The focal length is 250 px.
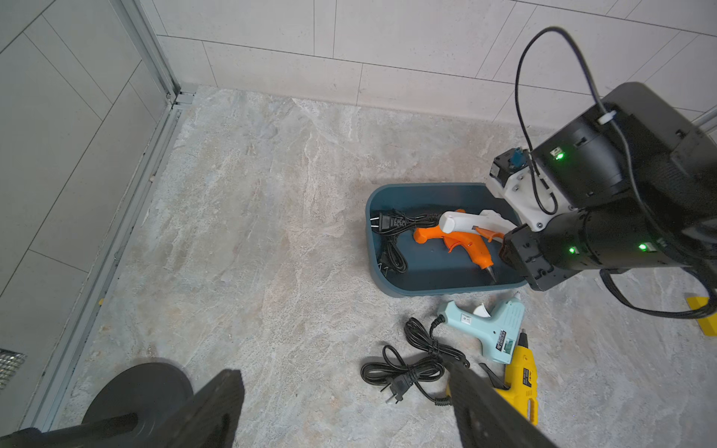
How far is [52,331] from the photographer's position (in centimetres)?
33.2

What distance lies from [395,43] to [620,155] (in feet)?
1.37

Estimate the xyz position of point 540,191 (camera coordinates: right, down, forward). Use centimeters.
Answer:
(22.0, -4.7, 28.6)

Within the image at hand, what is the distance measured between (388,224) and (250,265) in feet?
0.71

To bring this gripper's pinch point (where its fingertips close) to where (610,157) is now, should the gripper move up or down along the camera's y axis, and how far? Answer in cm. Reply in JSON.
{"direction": "up", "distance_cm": 11.1}

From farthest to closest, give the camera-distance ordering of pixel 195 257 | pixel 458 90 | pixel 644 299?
pixel 458 90, pixel 644 299, pixel 195 257

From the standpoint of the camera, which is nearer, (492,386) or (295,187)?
(492,386)

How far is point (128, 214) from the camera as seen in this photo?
1.326 ft

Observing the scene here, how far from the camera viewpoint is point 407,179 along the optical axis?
1.534ft

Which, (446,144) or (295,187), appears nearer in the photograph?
(295,187)

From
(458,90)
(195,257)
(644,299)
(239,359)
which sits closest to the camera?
(239,359)

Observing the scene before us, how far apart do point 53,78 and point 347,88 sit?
0.45m

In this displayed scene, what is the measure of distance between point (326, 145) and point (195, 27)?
12.01 inches

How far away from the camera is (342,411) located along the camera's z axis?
1.028ft

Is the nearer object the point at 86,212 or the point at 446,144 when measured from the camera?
the point at 86,212

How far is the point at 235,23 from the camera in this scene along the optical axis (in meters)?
0.46

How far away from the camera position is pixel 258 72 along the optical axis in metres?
0.52

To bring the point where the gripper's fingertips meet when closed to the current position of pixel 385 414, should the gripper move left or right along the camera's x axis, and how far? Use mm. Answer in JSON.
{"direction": "right", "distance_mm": 47}

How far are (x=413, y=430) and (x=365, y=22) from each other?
611 mm

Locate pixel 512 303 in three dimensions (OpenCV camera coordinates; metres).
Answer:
(0.243, 0.095, 0.369)

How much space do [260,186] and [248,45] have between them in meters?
0.27

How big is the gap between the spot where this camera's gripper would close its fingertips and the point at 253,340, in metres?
0.28

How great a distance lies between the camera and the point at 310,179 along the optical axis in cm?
44.4

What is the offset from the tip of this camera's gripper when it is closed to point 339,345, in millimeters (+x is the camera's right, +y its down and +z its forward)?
(-12, 91, 248)

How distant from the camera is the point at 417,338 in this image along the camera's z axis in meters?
0.34

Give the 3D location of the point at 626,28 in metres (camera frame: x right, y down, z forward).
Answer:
(0.484, -0.336, 0.438)

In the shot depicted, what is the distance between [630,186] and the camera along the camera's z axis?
0.20 metres
